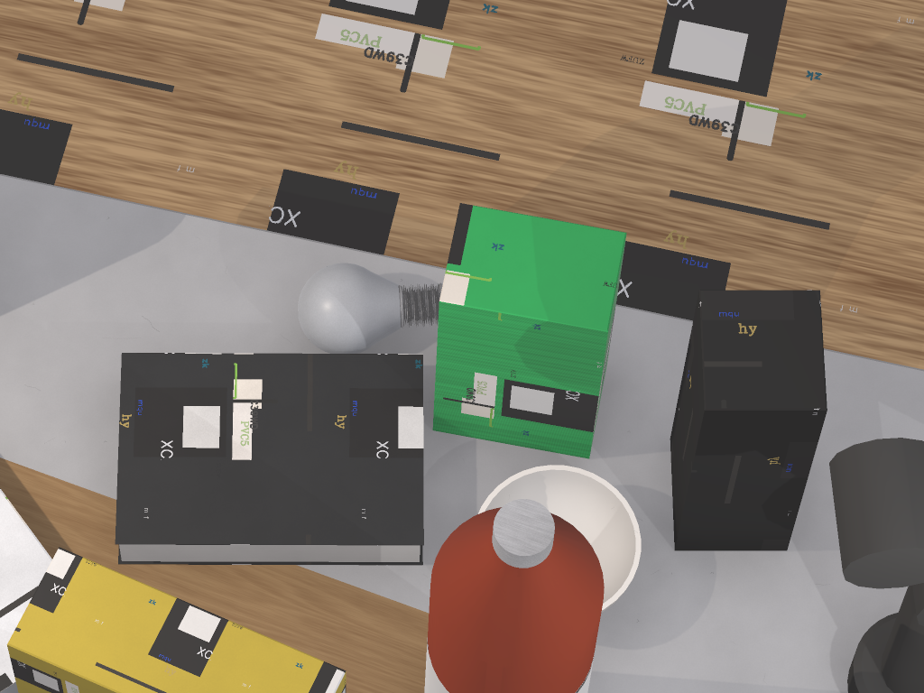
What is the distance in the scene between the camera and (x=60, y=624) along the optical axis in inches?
74.19

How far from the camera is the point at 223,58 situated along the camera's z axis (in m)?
3.014

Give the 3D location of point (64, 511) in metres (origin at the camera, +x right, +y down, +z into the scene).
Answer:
(-0.229, 0.095, 2.127)

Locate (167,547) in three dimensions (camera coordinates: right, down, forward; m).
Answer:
(-0.167, 0.114, 2.095)

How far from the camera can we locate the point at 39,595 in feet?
6.204

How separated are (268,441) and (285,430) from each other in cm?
1.2

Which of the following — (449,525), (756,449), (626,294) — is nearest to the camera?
(756,449)

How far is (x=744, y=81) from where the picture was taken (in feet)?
9.903

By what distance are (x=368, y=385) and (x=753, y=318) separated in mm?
267

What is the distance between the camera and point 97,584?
6.215 ft

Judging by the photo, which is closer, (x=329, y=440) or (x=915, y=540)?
(x=915, y=540)

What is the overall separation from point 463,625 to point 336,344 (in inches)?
13.22

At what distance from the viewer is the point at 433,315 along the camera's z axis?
215.2cm

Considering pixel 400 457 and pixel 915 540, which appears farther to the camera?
pixel 400 457

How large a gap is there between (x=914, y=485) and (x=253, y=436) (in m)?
0.448

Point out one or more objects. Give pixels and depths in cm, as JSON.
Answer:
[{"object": "bottle", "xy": [513, 605], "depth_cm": 182.3}, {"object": "bulb", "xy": [360, 308], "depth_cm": 213.2}]

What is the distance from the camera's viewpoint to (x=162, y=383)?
2.129 meters

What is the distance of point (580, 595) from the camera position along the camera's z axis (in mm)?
1843
